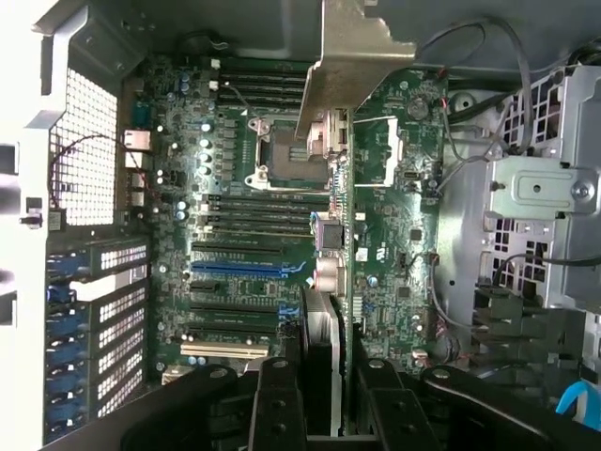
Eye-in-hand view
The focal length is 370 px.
- greater camera distance (point (57, 119), point (167, 390)): point (57, 119)
- point (267, 287)/point (166, 437) closer to camera: point (166, 437)
- camera-nearest of point (338, 377) and point (416, 129): point (338, 377)
